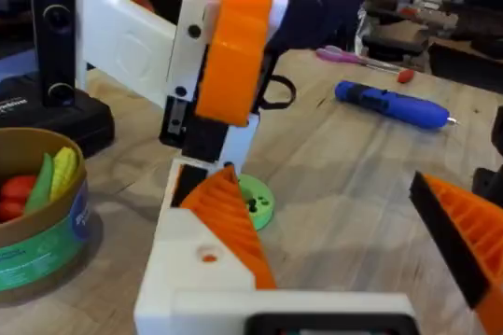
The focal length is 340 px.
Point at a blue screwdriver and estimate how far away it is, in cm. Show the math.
Pixel: (419, 112)
Endpoints: (337, 85), (454, 123)
Size in the image = sqrt((454 - 337)^2 + (123 - 85)^2) = 123 px
Physical size ≈ 22.8 cm
Depth = focal length * physical size / size in the image = 340 * 22.8 / 123 = 63.0 cm
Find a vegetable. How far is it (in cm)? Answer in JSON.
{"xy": [37, 200], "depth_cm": 27.3}
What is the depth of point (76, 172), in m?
0.294
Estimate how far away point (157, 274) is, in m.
0.094
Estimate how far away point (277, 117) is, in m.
0.596
